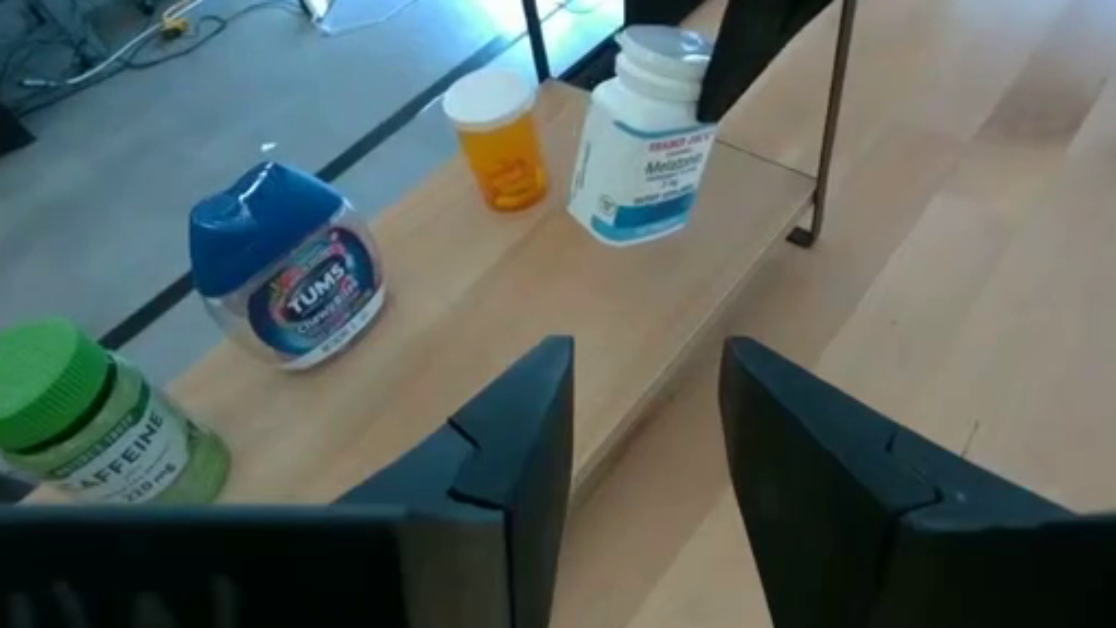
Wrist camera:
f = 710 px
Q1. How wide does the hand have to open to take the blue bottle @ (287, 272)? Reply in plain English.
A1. I'd put it at 0.066 m.

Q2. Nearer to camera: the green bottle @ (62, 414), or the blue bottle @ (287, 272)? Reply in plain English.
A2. The green bottle is nearer.

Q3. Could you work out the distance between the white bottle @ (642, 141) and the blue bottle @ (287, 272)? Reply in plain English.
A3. I'd say 0.146 m.

